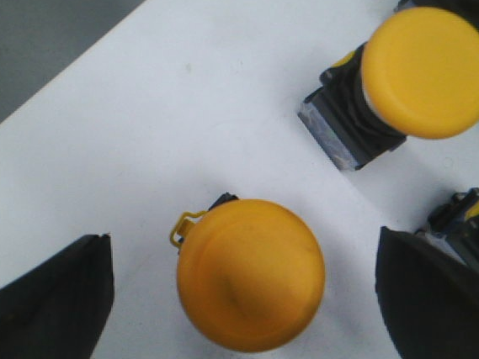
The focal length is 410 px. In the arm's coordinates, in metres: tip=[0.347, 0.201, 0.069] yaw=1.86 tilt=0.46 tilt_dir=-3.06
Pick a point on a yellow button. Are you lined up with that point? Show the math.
Yellow button: pixel (429, 70)
Spot straight below the gripper: (242, 284)
Offset right in the image ≈ 0.049 m
Offset up in the image ≈ 0.062 m
Image right, in the arm's axes = (cos(yaw), sin(yaw)) = (cos(1.86), sin(1.86)) = (-0.285, 0.958)
Image up, in the arm's axes = (-sin(yaw), cos(yaw)) = (-0.958, -0.285)
Move = offset right · image right + offset up · image up = 0.049 · (-0.285, 0.958) + 0.062 · (-0.958, -0.285) = (-0.073, 0.029) m
New position = tip + move = (0.347, 0.201) + (-0.073, 0.029) = (0.274, 0.230) m
Distance to move = √((-0.073)² + 0.029²) = 0.079 m
Lined up (within 0.02 m)? 0.079 ≥ 0.02, so no
